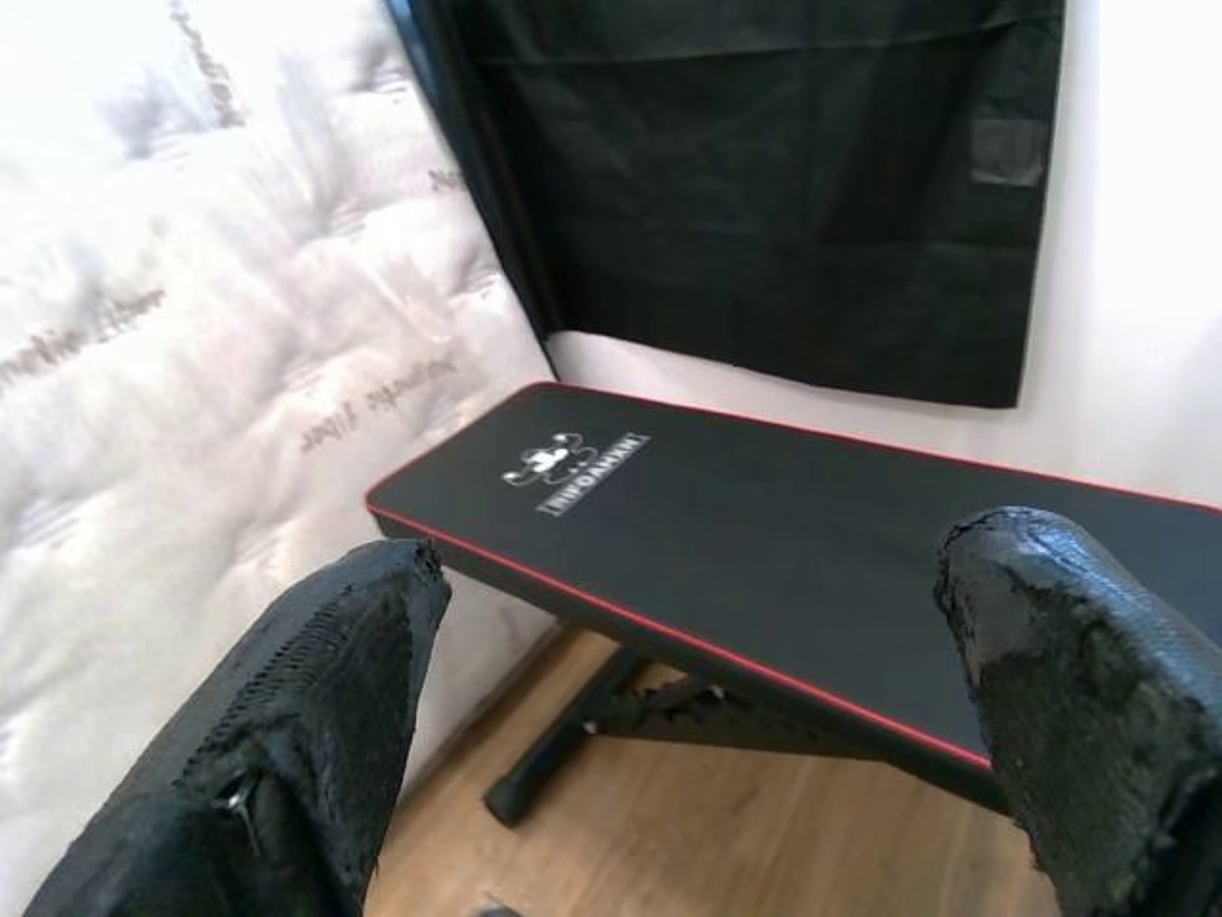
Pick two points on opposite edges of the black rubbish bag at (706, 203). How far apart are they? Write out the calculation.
Physical size ≈ 63.7 cm
Endpoints: (480, 203), (1043, 203)
Size in pixels = 1043 − 480 = 563 px
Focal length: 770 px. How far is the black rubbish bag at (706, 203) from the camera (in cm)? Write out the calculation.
Distance = focal length × physical size / size in pixels = 770 × 63.7 / 563 = 87.1 cm
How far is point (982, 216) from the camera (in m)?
0.72
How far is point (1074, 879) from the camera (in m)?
0.07
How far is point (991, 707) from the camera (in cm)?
8.8
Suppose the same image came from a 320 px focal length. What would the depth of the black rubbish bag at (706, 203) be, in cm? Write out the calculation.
Distance = focal length × physical size / size in pixels = 320 × 63.7 / 563 = 36.2 cm
